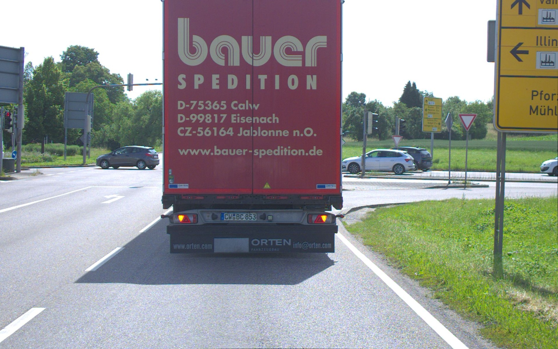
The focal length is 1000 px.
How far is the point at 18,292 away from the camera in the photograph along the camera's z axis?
10.7 m

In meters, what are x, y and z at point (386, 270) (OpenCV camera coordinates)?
(1.44, 1.30, 13.07)

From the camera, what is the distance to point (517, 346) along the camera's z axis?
7.93 m

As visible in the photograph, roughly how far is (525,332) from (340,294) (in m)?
3.04

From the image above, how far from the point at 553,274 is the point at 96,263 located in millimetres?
6816

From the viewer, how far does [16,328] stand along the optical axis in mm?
8467

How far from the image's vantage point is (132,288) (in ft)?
35.8

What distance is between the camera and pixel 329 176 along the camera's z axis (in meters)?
13.9

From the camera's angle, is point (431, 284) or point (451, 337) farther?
point (431, 284)

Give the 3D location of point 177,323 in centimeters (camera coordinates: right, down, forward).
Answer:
(-88, 135, 886)

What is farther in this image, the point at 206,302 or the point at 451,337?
the point at 206,302

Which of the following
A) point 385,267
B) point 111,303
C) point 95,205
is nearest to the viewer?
point 111,303

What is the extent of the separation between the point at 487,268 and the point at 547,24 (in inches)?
150

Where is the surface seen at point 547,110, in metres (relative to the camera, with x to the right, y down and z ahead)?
(3.97, -0.89, 14.63)

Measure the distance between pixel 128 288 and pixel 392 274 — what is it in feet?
11.6

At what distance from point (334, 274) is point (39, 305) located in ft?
14.0

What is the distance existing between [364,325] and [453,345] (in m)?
1.10

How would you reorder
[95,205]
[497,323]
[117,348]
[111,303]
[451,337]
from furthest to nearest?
[95,205]
[111,303]
[497,323]
[451,337]
[117,348]

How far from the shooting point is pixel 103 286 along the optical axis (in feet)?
36.9

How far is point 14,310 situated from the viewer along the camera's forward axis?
9.56 metres

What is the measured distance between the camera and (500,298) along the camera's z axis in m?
10.2

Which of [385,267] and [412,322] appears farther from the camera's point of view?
[385,267]

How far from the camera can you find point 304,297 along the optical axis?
417 inches
